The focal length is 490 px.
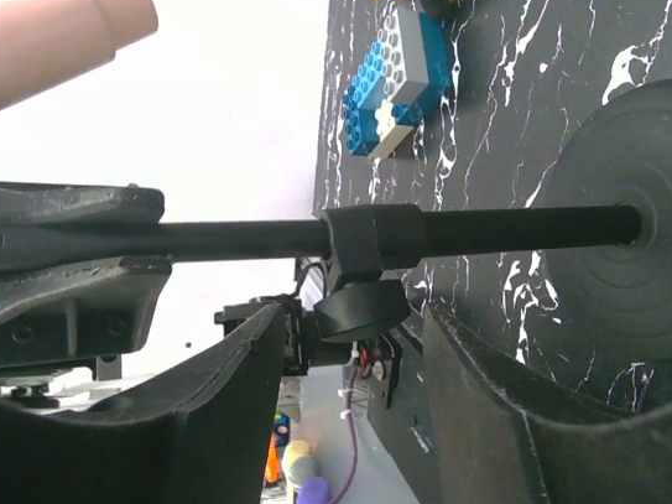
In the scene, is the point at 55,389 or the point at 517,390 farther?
the point at 55,389

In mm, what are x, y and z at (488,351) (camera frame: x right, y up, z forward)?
(33, -21, 103)

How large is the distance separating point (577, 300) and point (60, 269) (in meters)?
0.213

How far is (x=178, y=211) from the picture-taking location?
74.9 cm

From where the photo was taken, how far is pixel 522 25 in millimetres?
286

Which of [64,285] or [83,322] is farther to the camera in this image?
[83,322]

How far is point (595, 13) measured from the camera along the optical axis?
23.3cm

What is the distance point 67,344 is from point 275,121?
2.015ft

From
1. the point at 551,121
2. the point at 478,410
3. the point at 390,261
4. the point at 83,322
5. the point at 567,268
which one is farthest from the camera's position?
the point at 551,121

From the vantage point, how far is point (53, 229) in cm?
13.3

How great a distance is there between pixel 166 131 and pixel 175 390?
0.696 meters

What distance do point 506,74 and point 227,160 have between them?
0.524 metres

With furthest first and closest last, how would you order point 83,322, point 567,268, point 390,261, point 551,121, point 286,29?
point 286,29
point 551,121
point 567,268
point 83,322
point 390,261

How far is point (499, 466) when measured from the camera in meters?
0.068

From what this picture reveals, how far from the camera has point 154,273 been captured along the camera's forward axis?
0.419ft

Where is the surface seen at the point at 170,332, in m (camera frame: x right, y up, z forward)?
(-0.271, -0.132, 0.806)

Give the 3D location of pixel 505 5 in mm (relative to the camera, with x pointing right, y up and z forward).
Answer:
(108, 156, 301)

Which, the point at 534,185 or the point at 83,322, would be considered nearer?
the point at 83,322

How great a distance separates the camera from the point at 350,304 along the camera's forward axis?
0.143 meters

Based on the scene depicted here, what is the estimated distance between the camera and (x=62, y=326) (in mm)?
177

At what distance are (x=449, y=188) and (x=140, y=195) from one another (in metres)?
0.279

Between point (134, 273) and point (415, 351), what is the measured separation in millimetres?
341

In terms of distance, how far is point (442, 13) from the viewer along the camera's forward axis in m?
0.362
